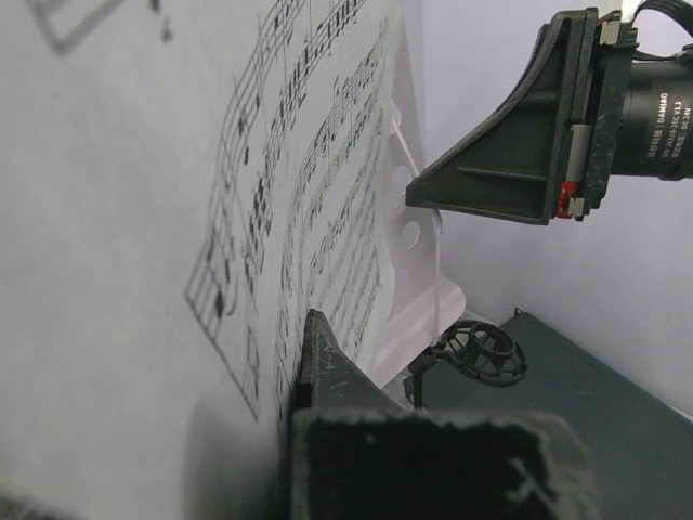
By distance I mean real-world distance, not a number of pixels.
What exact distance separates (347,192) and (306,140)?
0.178 ft

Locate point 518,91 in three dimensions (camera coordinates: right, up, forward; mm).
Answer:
(88, 86, 242)

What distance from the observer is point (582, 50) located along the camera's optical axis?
220 mm

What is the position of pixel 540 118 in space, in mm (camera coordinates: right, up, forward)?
(100, 73, 245)

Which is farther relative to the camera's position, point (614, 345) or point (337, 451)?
point (614, 345)

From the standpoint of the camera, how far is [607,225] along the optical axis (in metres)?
0.730

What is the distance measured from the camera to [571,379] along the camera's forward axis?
30.34 inches

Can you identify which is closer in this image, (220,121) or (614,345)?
(220,121)

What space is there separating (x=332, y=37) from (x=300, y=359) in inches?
3.19

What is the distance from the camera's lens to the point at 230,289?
0.070m

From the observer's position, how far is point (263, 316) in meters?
0.086

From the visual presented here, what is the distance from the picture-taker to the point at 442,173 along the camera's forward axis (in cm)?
27.2

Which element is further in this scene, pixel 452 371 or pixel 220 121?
pixel 452 371

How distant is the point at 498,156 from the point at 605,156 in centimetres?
5.1

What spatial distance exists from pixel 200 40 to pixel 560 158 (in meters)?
0.222

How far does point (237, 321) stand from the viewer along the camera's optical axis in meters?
0.073

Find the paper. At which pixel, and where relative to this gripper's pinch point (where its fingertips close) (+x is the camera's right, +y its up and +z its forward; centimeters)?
(302, 163), offset (0.2, 4.2, -3.3)

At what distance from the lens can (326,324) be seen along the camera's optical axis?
0.128 m
